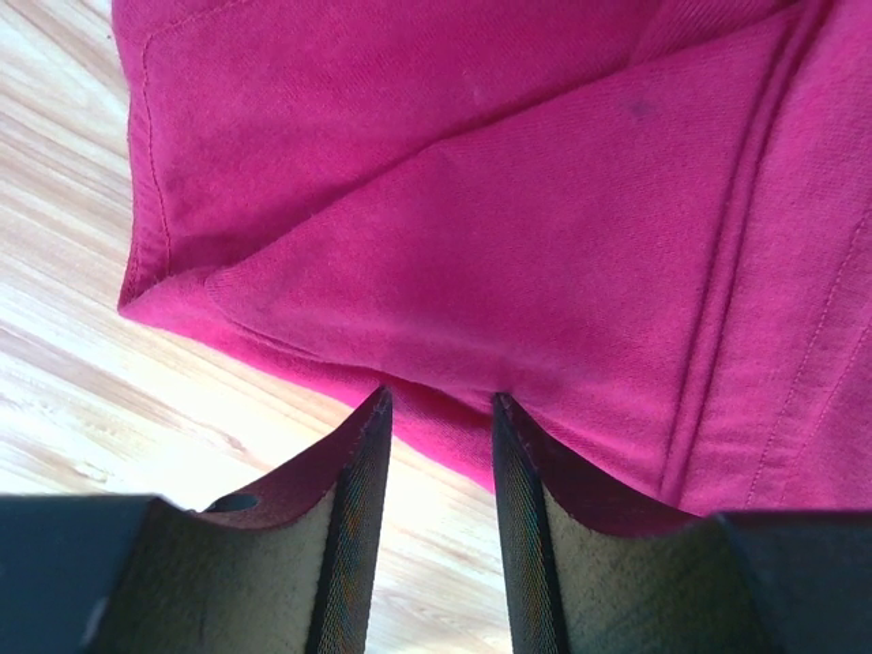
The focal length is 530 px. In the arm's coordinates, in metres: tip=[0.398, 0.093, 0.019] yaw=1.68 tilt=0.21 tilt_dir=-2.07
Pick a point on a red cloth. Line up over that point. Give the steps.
Red cloth: pixel (592, 210)
Going straight down, the gripper lands at: (443, 394)
Gap right in the image ≈ 0.031 m
Gap up in the image ≈ 0.062 m
Image right, in the arm's axes = (cos(yaw), sin(yaw)) = (cos(1.68), sin(1.68)) = (-0.109, 0.994)
Image up, in the arm's axes = (-sin(yaw), cos(yaw)) = (-0.994, -0.109)
Move = gap right · image right + gap up · image up = 0.031 · (-0.109, 0.994) + 0.062 · (-0.994, -0.109) = (-0.065, 0.024) m
Target = tip + move = (0.398, 0.093) + (-0.065, 0.024) = (0.333, 0.117) m
Length of the move = √((-0.065)² + 0.024²) = 0.069 m
Lined up already (within 0.02 m)? 0.069 ≥ 0.02, so no
